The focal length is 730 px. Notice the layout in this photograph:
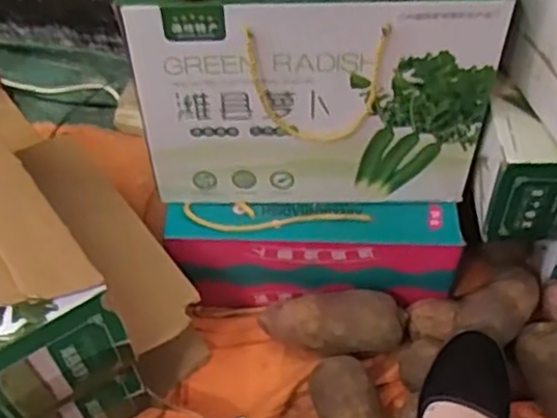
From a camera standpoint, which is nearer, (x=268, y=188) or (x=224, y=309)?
(x=268, y=188)

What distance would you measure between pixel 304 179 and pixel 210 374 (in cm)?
25.2

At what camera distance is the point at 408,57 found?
69.6 centimetres

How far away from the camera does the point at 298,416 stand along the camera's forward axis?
0.823 metres

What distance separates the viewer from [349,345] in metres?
0.821

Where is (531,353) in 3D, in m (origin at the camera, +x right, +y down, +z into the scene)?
(0.270, 0.154, 0.773)

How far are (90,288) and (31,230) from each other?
0.078 meters

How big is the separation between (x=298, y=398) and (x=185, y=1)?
1.489ft

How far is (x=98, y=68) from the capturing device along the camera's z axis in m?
1.164

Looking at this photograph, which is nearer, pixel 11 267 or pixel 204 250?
pixel 11 267

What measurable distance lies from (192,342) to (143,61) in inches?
13.27

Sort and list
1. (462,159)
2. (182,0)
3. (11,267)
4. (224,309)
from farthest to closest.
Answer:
(224,309)
(462,159)
(182,0)
(11,267)

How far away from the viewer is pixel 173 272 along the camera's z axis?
774mm

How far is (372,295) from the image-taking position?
823 millimetres

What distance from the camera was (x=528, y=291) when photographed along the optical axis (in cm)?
81.3

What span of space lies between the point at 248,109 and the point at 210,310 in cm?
29.3

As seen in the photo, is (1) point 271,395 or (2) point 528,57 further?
(1) point 271,395

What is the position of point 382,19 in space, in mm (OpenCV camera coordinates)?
(94, -171, 663)

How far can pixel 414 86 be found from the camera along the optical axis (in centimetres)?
72.2

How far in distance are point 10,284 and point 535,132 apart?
518 millimetres

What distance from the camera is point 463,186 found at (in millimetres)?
834

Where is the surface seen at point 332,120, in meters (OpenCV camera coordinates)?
(0.056, -0.091, 0.755)

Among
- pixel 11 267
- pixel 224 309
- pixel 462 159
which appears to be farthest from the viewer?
pixel 224 309
